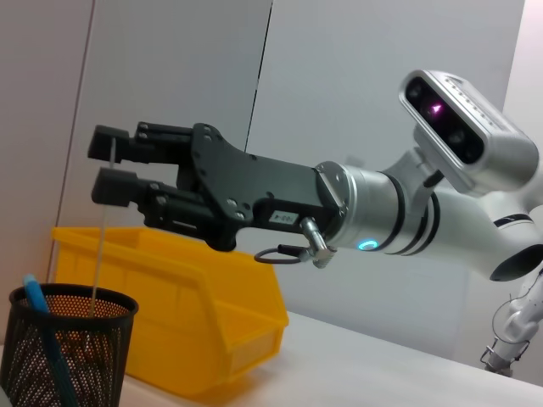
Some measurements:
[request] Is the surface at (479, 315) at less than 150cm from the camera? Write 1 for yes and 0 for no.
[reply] 0
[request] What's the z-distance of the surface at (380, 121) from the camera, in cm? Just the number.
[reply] 82.9
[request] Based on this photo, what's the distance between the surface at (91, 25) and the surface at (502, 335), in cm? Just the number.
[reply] 172.8
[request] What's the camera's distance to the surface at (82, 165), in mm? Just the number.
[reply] 569
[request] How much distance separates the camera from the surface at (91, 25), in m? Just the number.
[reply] 0.543
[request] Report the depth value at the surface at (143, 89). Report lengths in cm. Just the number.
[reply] 63.5
